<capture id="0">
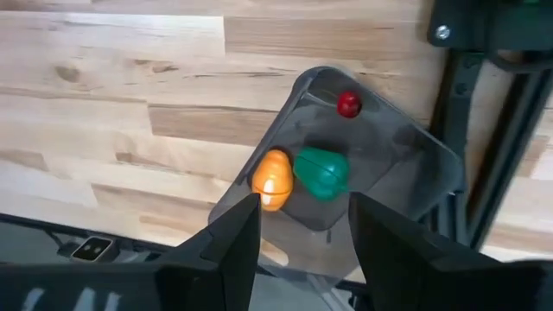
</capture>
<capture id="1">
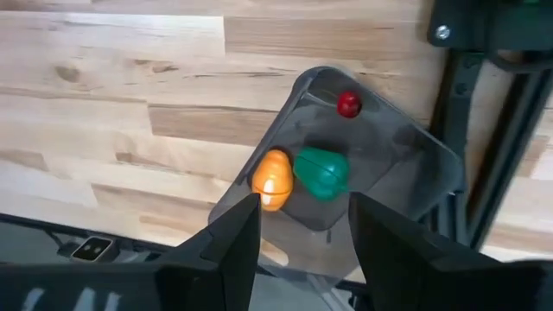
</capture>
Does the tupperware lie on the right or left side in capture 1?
right

